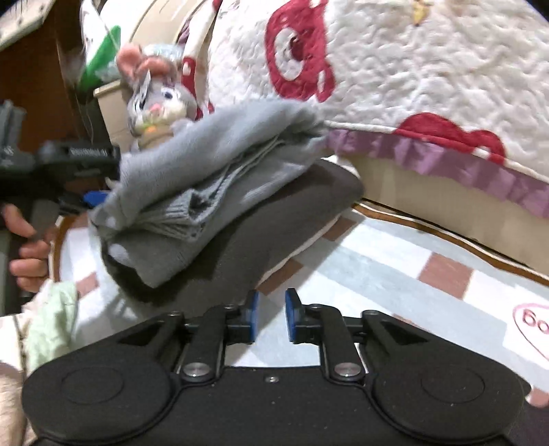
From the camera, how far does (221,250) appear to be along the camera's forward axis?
0.221 meters

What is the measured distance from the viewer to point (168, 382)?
0.169ft

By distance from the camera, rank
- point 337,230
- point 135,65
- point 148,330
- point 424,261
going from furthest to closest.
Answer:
point 135,65 → point 337,230 → point 424,261 → point 148,330

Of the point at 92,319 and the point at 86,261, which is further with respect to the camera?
the point at 86,261

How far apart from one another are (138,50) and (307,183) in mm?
670

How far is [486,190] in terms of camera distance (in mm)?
252

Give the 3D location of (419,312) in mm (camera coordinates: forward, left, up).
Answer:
(246, -166, -77)

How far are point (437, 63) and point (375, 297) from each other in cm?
31.0

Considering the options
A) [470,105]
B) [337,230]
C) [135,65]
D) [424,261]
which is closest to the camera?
[470,105]

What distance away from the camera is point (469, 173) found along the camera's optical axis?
258mm

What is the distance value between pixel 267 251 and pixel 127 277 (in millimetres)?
149

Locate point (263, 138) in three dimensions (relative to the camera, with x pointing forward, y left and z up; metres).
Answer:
(0.230, 0.007, 0.099)

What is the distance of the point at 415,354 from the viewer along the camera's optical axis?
60mm

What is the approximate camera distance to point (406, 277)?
290 mm

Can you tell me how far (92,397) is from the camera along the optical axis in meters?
0.041

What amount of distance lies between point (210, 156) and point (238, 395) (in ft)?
0.604

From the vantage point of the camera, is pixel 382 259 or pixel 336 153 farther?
pixel 336 153

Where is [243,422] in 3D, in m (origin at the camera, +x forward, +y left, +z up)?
(0.043, 0.006, -0.037)

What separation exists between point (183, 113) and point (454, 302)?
0.707 meters

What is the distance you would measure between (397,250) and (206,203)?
0.874 feet

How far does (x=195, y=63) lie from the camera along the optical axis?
59.8 cm

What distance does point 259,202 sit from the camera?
25.5 cm
